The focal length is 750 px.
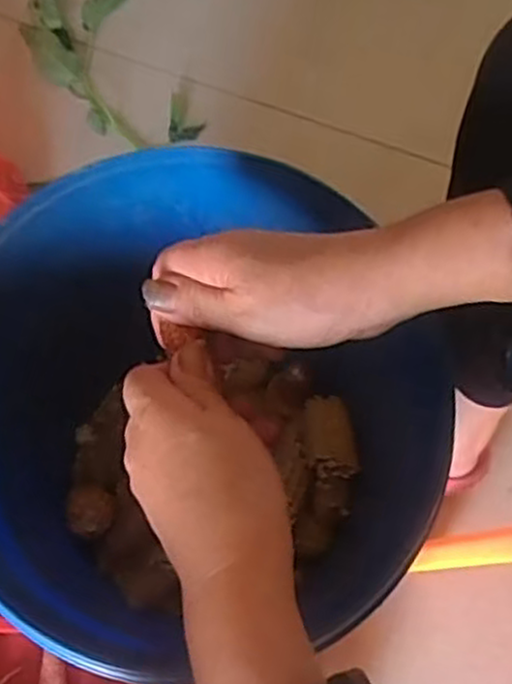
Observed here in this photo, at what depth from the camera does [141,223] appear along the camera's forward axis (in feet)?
1.742

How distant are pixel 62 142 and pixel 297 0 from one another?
383 millimetres

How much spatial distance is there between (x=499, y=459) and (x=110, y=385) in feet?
1.351

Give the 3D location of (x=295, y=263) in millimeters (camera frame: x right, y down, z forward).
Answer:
(18, -35, 350)

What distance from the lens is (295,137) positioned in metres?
0.965

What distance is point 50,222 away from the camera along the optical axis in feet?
1.568

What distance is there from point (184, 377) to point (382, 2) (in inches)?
35.17

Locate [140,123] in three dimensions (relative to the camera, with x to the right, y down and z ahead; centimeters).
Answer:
(-13.9, -25.7, 93.7)

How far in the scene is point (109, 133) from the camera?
927 millimetres

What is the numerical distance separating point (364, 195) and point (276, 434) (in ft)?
1.311

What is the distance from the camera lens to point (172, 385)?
1.187 ft

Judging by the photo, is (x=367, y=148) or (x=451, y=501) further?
(x=367, y=148)

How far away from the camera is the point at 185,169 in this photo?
0.481 metres

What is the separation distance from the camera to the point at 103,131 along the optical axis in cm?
93.0

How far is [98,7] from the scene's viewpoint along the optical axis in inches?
38.97

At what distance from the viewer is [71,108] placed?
0.945m

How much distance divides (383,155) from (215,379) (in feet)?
2.115

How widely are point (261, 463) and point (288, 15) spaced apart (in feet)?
2.964

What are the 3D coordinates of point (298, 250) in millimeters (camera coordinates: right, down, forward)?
(19, -41, 354)

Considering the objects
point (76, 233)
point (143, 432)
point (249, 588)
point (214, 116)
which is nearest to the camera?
point (249, 588)

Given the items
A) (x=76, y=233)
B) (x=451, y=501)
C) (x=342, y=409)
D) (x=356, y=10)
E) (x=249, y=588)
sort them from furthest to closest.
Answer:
1. (x=356, y=10)
2. (x=451, y=501)
3. (x=342, y=409)
4. (x=76, y=233)
5. (x=249, y=588)

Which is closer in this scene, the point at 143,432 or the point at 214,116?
the point at 143,432

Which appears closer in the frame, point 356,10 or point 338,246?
point 338,246
